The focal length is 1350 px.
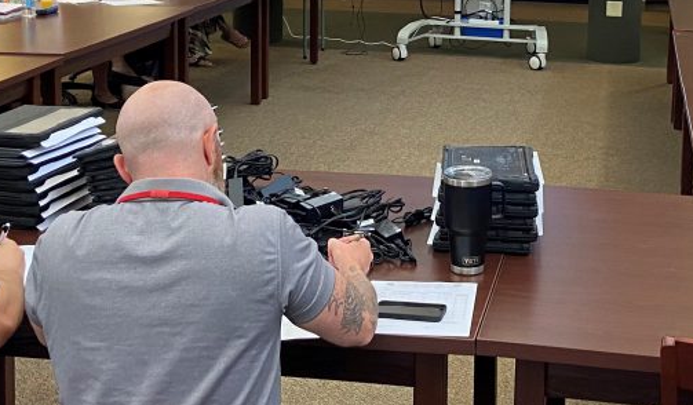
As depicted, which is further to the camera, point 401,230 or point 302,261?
point 401,230

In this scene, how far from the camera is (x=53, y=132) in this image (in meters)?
2.78

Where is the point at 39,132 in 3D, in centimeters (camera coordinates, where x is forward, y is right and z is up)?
(275, -61, 14)

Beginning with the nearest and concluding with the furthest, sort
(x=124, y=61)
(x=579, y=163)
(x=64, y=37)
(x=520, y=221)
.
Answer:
(x=520, y=221), (x=64, y=37), (x=579, y=163), (x=124, y=61)

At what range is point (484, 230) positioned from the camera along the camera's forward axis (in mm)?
2492

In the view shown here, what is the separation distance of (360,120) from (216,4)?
1.03 m

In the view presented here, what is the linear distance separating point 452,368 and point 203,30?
6.28 metres

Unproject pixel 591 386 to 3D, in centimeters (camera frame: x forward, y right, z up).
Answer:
(220, 40, -30)

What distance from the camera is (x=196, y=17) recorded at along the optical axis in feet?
23.3

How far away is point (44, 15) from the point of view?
6.36 meters

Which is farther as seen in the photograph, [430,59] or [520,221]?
[430,59]

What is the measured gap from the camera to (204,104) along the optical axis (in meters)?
2.05

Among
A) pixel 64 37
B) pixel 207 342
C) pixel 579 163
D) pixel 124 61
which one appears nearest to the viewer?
pixel 207 342

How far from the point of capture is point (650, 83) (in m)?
9.02

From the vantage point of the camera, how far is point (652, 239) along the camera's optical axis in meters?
2.72

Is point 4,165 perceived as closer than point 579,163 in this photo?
Yes

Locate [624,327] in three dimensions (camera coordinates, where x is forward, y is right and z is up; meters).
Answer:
(2.21, 0.46, -0.21)

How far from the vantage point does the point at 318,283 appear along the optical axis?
198cm

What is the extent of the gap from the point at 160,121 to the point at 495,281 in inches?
30.5

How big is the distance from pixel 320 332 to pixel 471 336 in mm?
265

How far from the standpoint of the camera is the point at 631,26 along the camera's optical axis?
32.4 feet

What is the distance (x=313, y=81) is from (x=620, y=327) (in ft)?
22.3

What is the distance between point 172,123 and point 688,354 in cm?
81
